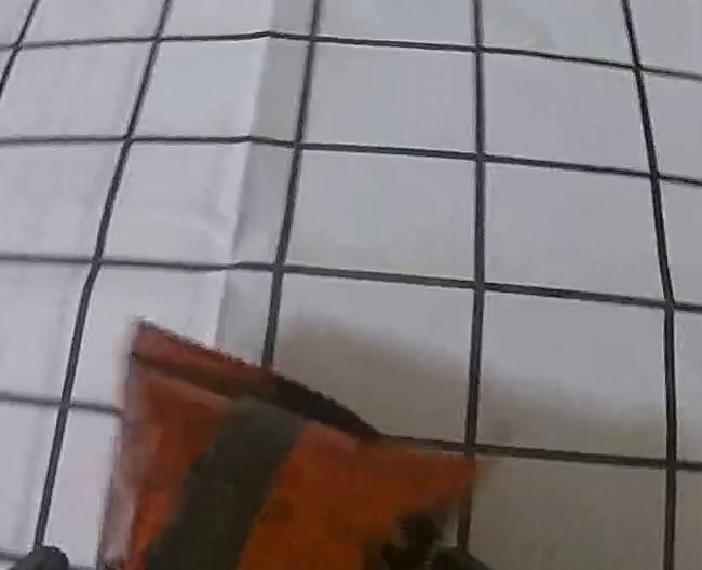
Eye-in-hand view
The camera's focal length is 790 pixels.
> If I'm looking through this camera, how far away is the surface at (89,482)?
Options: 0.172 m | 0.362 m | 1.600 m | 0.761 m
0.172 m
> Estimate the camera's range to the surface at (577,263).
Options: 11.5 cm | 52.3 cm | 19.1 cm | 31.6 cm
19.1 cm
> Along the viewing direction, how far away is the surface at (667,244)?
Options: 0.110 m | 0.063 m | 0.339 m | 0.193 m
0.193 m
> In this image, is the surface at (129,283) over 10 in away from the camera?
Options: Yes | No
No
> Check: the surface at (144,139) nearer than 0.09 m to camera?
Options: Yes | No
No
